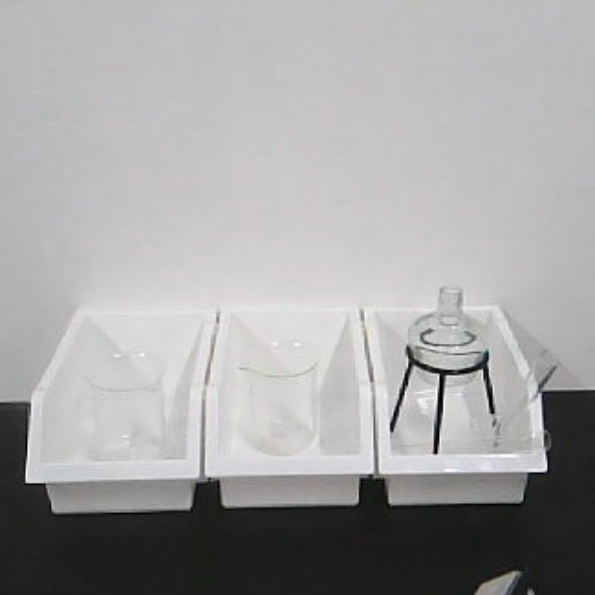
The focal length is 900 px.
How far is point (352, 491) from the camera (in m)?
0.84
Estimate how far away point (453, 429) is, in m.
0.98
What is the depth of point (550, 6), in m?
0.89
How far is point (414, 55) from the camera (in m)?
0.90
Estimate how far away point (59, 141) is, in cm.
92.0
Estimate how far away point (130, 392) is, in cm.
100.8
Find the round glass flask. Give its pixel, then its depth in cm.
(451, 337), 89.3 cm
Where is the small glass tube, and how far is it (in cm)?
(533, 392), 83.7 cm
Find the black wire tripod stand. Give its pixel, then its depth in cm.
(440, 390), 102.0 cm
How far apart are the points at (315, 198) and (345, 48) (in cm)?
15.6
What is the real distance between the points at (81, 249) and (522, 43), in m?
0.50
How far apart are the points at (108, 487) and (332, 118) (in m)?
0.42
